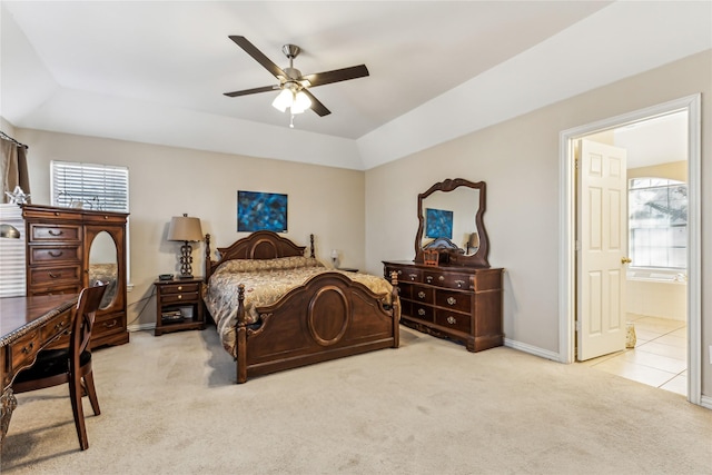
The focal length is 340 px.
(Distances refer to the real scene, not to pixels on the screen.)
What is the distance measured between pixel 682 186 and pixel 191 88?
7241 millimetres

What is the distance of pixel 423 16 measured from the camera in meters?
2.66

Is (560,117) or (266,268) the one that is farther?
(266,268)

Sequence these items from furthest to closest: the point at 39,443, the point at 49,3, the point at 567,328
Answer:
the point at 567,328 → the point at 49,3 → the point at 39,443

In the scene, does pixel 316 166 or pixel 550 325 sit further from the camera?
pixel 316 166

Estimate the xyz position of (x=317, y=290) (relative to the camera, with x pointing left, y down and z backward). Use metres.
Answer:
(0.38, 0.53, -3.35)

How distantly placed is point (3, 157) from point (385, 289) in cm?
432

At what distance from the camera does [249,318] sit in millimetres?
3041

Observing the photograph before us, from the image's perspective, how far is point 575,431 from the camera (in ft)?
7.11

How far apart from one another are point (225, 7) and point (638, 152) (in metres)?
6.26

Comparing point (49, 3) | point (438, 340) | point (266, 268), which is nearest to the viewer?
point (49, 3)

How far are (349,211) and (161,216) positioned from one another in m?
3.10

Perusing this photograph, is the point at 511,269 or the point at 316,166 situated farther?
the point at 316,166

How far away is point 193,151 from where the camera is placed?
201 inches

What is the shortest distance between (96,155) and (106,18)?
2.46 meters

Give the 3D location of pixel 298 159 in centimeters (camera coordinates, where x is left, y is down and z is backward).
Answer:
(99, -135, -586)

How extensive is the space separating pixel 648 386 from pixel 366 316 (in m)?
2.50

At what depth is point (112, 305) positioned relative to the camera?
400 cm

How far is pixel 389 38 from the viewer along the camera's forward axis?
9.71 feet

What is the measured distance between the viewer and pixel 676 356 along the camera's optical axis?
3557 millimetres

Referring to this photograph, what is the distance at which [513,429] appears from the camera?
2.19m

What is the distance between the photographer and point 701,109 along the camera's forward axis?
2.44 meters

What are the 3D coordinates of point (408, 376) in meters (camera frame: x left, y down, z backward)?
(-0.48, 1.26, -3.05)
